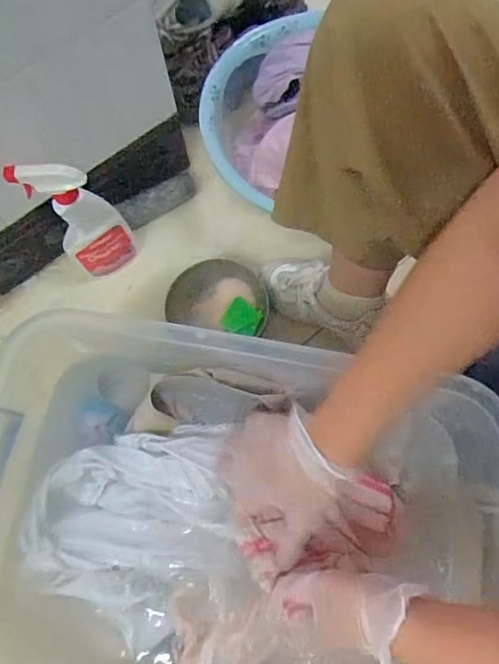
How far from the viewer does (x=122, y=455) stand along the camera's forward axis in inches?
19.96

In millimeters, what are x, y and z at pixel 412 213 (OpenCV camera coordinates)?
(163, -119, 496)

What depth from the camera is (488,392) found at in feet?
1.44

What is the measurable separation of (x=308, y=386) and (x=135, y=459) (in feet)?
0.62

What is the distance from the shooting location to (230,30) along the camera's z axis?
0.79 meters

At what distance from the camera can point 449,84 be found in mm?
409

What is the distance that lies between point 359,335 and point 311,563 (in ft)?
0.96

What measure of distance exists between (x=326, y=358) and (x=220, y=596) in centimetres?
24.6

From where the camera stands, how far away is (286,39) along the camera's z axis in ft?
2.39

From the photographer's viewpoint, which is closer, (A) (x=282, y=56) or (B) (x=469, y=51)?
(B) (x=469, y=51)

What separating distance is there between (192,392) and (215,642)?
0.23 meters

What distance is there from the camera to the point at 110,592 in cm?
48.3

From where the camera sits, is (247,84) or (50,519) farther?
(247,84)

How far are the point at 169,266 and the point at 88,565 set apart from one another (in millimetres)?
455

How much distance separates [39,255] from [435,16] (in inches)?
24.52

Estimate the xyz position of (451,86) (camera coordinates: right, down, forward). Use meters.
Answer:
(0.169, -0.206, 0.411)

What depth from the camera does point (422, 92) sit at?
1.350ft

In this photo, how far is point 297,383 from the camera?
0.52 m

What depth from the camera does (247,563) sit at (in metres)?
0.49

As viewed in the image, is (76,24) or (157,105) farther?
(157,105)

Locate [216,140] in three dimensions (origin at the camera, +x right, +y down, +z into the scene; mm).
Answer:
(-47, -274, 703)

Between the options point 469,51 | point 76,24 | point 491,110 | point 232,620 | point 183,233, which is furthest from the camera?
point 183,233

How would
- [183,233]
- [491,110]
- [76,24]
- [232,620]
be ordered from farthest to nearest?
[183,233], [76,24], [232,620], [491,110]
